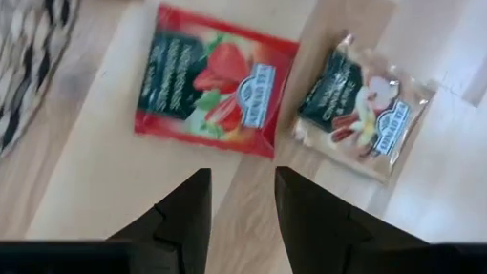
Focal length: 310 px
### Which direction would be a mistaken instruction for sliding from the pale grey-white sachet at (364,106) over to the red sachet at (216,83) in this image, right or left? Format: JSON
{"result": "right"}

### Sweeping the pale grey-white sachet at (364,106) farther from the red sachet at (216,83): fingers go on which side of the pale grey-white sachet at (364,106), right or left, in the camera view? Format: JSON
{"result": "left"}

